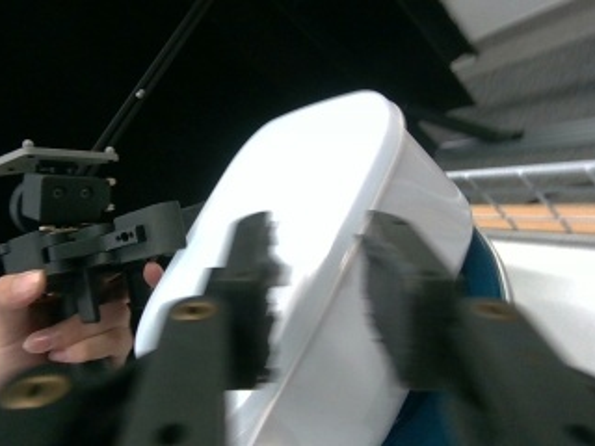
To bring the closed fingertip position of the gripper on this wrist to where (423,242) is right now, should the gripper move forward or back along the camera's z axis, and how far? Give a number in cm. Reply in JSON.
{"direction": "back", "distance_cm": 2.3}

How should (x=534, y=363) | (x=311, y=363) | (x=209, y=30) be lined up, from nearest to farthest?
(x=534, y=363) < (x=311, y=363) < (x=209, y=30)

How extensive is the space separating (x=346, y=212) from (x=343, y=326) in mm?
34

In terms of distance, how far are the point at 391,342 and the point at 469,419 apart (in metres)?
0.023

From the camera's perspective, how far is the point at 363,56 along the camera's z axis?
1621 millimetres

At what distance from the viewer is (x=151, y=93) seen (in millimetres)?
1146

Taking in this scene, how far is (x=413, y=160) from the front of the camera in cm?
14.5

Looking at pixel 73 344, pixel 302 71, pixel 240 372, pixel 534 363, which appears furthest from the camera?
pixel 302 71

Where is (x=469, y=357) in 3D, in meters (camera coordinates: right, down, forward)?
(0.027, 0.021, 0.064)

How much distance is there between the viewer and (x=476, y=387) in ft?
0.201

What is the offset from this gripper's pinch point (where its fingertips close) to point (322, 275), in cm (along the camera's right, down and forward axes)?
(0.2, 0.9, 0.4)

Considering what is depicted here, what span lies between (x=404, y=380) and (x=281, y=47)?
1479mm

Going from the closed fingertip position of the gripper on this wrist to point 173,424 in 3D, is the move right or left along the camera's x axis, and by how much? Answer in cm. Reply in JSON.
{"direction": "left", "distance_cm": 2.1}

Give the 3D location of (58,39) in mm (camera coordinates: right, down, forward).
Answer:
(-599, -460, 988)

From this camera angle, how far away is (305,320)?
11.4cm

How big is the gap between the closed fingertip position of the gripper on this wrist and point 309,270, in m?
0.010

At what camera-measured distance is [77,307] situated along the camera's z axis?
23.4 centimetres

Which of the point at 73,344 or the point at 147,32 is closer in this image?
the point at 73,344

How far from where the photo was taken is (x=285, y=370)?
0.347 ft

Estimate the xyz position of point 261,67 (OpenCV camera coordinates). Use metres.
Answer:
(-0.124, -0.528, 1.367)

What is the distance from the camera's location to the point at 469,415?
0.064 meters

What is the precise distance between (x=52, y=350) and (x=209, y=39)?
1204 mm

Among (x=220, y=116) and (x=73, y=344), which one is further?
(x=220, y=116)

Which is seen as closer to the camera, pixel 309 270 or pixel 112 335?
pixel 309 270

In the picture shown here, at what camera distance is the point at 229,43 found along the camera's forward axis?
4.224ft

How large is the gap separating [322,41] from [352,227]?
153.8 cm

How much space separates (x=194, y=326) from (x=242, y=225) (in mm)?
49
